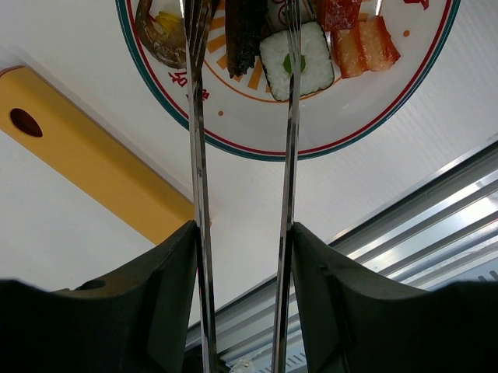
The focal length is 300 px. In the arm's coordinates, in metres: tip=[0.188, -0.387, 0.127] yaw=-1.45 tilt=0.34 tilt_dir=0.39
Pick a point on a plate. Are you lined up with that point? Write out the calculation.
Plate: at (246, 122)
Spot straight below the gripper: (259, 151)
Gap right in the image: about -0.011 m
Gap up in the image: about 0.018 m
Image right, in the arm's axes = (cos(yaw), sin(yaw)) = (cos(-1.45), sin(-1.45)) = (0.121, -0.993)
Image up, in the arm's axes = (-sin(yaw), cos(yaw)) = (0.993, 0.121)
Move = gap right * image right + gap up * image up = -0.011 * (0.121, -0.993) + 0.018 * (0.993, 0.121) = (0.017, 0.013) m
Goal = tip + move = (0.188, -0.387) + (0.017, 0.013) = (0.205, -0.374) m
Distance to move = sqrt(0.017^2 + 0.013^2) = 0.021 m
Lined up (within 0.02 m)? 0.021 >= 0.02, so no
